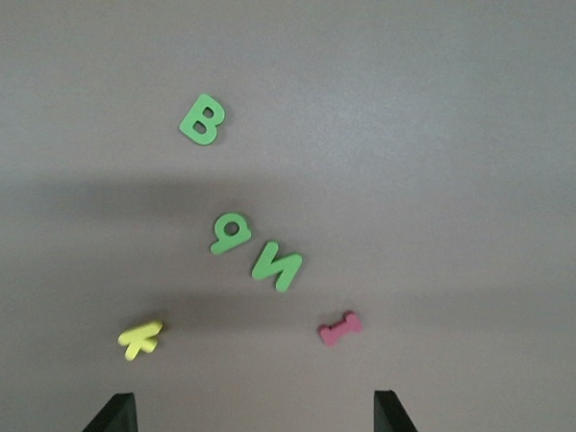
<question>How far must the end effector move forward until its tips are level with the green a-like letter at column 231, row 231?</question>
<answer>Something like 14.9 centimeters.</answer>
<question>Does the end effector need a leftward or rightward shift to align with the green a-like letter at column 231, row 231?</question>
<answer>Left, no doubt.</answer>
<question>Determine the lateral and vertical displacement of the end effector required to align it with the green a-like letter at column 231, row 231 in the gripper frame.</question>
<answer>Go 2.6 centimeters left and 5.8 centimeters up.</answer>
